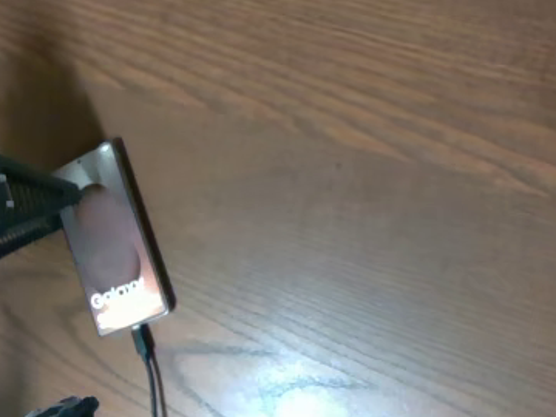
Depth reading at the phone?
Roughly 17.4 inches
How wide is the phone, so I know how far to open the claw?
Roughly 3.0 inches
How long is the phone from one end to the other?
Roughly 6.3 inches
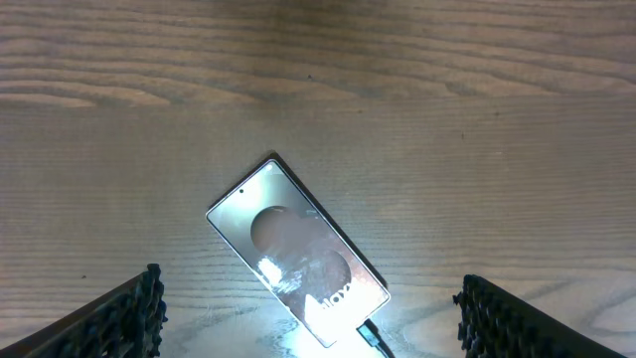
Depth reading at the phone?
Roughly 10.7 inches
